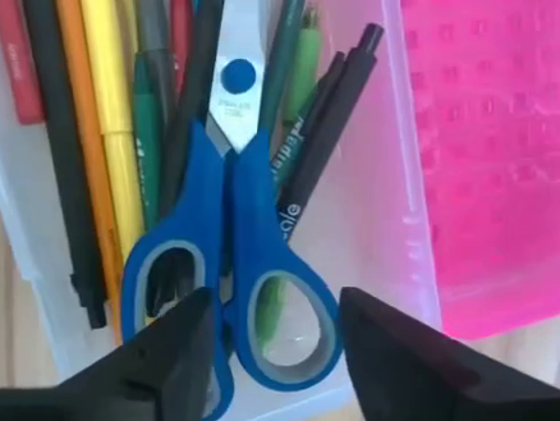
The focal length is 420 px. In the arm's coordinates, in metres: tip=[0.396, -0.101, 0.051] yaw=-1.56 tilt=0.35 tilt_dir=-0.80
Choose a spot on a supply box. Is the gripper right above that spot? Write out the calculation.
Supply box: at (365, 243)
Going straight down, the gripper lands at: (250, 283)
Error right in the picture ≈ 0.059 m
Error up in the picture ≈ 0.006 m
Picture right, in the arm's axes = (cos(yaw), sin(yaw)) = (cos(-1.56), sin(-1.56)) = (0.011, -1.000)
Picture up, in the arm's axes = (-sin(yaw), cos(yaw)) = (1.000, 0.011)
Move = error right × picture right + error up × picture up = 0.059 × (0.011, -1.000) + 0.006 × (1.000, 0.011) = (0.007, -0.059) m
Goal = tip + move = (0.396, -0.101) + (0.007, -0.059) = (0.403, -0.160) m
Length of the move = √(0.007² + (-0.059)²) = 0.059 m
Lined up (within 0.02 m)? 0.059 ≥ 0.02, so no
